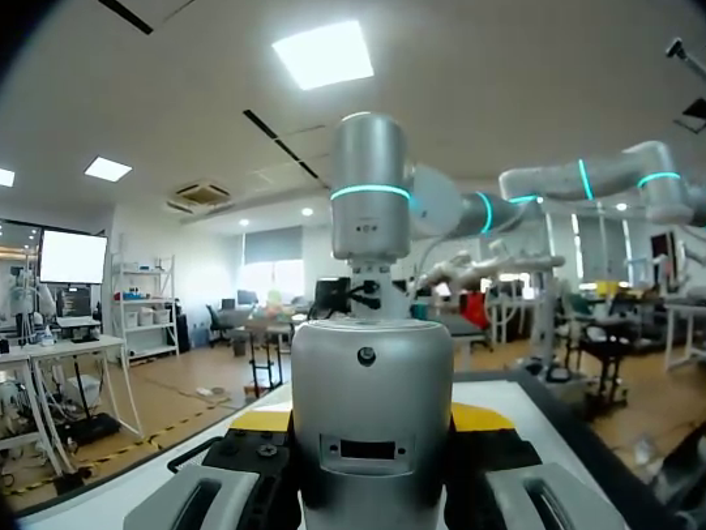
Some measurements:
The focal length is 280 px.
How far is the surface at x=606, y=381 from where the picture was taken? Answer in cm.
131.3
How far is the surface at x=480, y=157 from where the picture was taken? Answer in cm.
304.8
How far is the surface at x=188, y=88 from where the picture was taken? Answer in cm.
158.9
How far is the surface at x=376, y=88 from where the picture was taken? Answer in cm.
195.5
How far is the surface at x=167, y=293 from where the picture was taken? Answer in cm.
426.9
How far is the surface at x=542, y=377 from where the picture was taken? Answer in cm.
158.5
